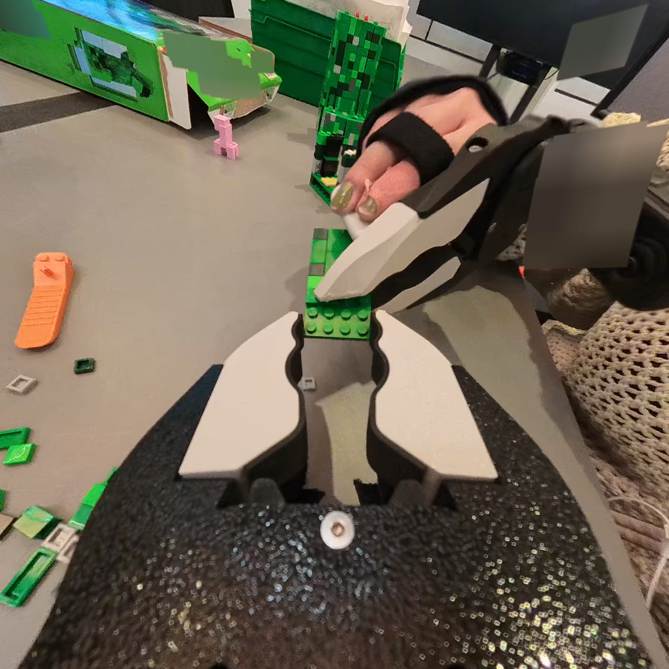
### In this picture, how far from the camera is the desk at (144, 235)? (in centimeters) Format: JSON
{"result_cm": 23.3}

